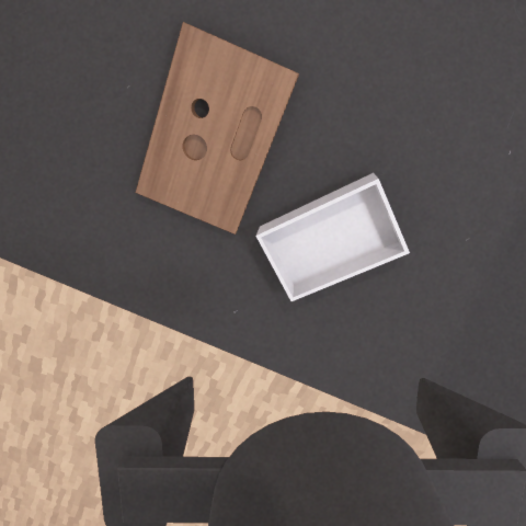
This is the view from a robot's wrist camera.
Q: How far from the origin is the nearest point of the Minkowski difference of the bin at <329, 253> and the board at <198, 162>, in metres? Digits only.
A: 0.016
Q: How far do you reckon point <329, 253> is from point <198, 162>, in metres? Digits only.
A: 0.130
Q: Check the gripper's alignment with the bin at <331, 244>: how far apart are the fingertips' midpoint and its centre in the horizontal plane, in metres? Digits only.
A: 0.025
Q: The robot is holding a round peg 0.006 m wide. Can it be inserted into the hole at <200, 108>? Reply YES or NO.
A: YES
